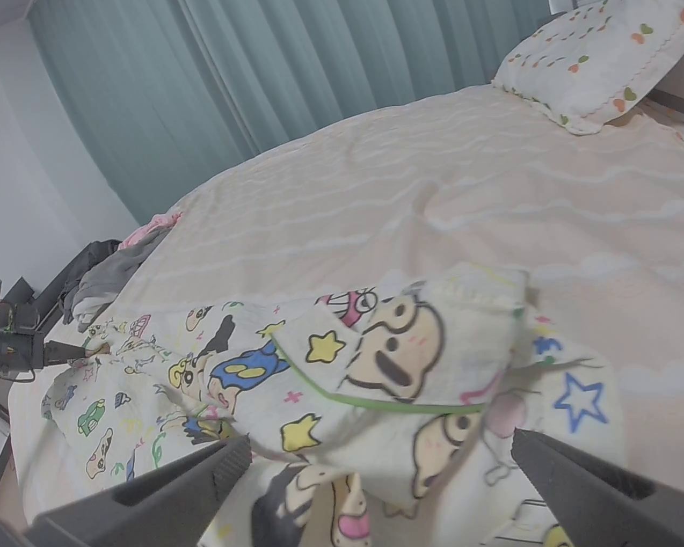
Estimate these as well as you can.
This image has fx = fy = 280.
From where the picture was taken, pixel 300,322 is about 17 cm away.
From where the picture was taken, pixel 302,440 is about 10 cm away.
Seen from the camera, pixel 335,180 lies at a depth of 46 cm.
